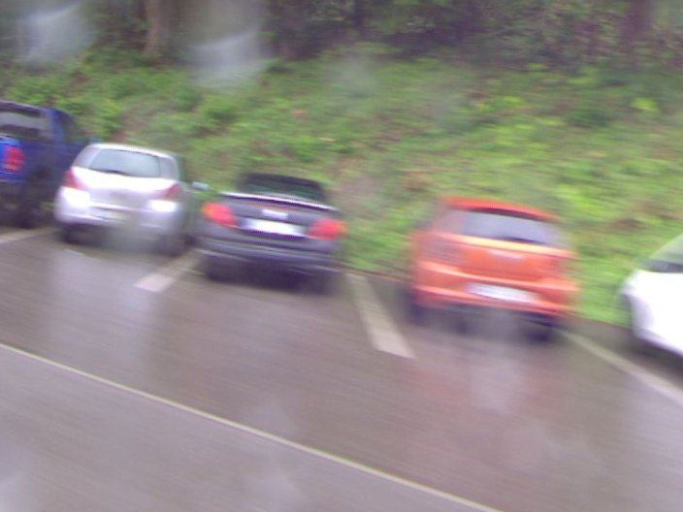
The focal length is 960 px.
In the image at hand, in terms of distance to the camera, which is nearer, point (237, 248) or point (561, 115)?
point (237, 248)

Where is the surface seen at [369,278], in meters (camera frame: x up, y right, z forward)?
(-0.35, 0.49, 15.83)

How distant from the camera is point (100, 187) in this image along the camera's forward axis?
14331 mm

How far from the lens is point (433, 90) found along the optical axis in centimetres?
2231

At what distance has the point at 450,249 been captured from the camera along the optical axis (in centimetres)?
1017

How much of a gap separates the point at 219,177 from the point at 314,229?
29.1 ft

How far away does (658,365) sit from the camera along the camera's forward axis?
389 inches

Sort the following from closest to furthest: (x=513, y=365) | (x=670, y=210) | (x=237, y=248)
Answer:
(x=513, y=365) < (x=237, y=248) < (x=670, y=210)

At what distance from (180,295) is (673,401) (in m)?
5.35

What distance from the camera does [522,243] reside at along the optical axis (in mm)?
10127

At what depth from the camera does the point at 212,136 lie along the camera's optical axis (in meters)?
22.3

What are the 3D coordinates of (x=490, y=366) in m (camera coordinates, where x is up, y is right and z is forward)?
(-0.95, 1.35, 8.55)

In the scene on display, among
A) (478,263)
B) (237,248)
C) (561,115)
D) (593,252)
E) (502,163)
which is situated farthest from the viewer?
(561,115)

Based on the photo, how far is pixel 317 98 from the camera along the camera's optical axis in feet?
76.6

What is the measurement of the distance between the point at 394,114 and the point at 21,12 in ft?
43.0

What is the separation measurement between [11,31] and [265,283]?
22.6m

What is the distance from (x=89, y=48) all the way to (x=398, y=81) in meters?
11.8

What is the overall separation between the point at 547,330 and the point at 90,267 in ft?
18.6

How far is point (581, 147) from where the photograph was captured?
18.2 metres

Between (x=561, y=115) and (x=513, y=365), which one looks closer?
(x=513, y=365)

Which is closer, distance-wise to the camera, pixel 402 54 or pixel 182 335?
pixel 182 335

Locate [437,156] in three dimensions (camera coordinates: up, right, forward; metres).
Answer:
(1.94, 1.95, 19.23)

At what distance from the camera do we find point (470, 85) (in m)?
22.8
